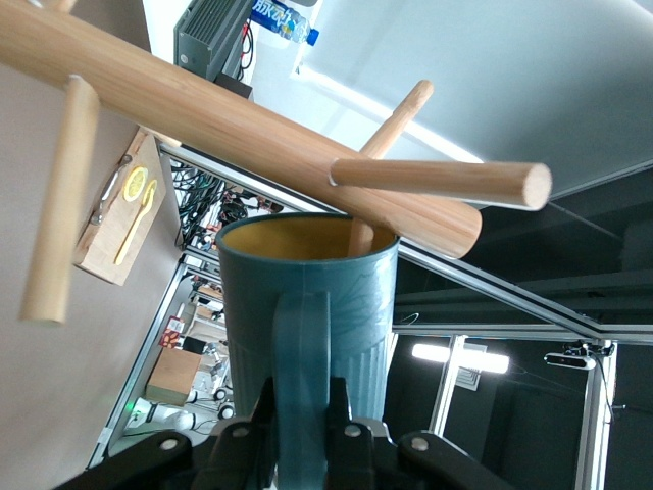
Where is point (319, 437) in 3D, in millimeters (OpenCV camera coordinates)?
(-3, 59, 124)

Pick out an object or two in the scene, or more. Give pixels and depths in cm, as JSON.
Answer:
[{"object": "pole", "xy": [235, 123], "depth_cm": 13.9}, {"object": "cup", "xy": [306, 295], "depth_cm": 13.1}]

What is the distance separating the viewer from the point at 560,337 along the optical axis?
114.7cm

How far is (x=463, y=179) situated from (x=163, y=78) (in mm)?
105

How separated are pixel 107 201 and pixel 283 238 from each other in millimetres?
496

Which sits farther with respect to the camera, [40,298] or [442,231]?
[442,231]

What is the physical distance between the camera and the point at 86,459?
156.5cm

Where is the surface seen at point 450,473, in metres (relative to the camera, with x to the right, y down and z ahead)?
(0.030, 0.055, 0.096)

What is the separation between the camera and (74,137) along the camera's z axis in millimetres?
121

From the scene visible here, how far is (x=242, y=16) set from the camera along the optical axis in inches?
31.09

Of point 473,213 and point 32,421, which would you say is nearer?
point 473,213

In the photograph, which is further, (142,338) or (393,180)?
(142,338)

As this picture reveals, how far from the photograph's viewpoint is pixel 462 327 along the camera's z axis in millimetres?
1577

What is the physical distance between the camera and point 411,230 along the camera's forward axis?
161 millimetres

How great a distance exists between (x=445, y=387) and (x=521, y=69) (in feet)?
5.716

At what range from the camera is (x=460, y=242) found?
0.162 metres

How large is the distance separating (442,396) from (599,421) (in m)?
0.508

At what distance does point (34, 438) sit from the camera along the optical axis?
0.753 metres
